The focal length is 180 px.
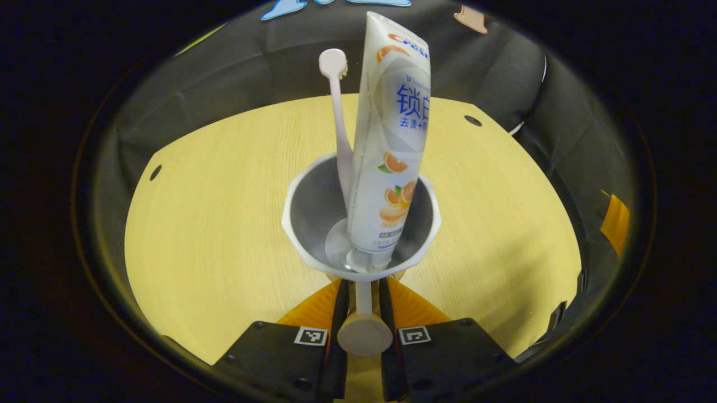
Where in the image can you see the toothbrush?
(338, 112)

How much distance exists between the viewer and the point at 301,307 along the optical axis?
0.312 ft

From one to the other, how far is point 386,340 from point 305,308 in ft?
0.188

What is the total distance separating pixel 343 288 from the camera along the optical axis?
0.124 meters

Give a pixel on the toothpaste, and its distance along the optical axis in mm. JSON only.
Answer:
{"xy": [392, 140], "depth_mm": 69}

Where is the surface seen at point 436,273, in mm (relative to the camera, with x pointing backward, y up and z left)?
(-180, -88, -88)

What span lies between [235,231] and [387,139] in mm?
218

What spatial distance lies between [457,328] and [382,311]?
1.92 inches

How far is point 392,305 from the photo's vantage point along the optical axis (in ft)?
0.321

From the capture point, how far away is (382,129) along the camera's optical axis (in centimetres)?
6.8

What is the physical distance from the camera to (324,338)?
0.203 ft

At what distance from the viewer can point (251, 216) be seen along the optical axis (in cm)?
19.7

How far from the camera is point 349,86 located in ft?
1.220

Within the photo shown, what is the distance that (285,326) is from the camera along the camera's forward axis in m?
0.069

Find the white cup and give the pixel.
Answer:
(313, 212)

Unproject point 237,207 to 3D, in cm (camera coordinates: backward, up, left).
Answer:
(-20.2, -0.2, 16.4)

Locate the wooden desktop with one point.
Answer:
(213, 224)

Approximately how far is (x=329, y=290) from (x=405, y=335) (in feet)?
0.241
